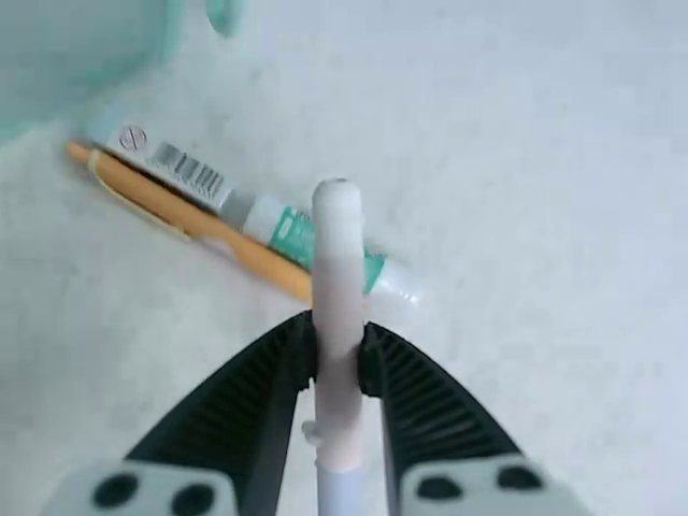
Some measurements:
- What's the depth of pixel <174, 170> in this frame, in mm?
- 192 mm.
- What's the range from the camera to pixel <374, 442>, in mm?
- That's 204 mm.
- What's the depth of pixel <297, 241> in this frame, in mm?
- Roughly 192 mm.
- Find the distance between pixel <128, 470> and the camera. (in mm)
- 75 mm.
- depth check: pixel <315, 69> beyond pixel <139, 173>? True or false?
- True
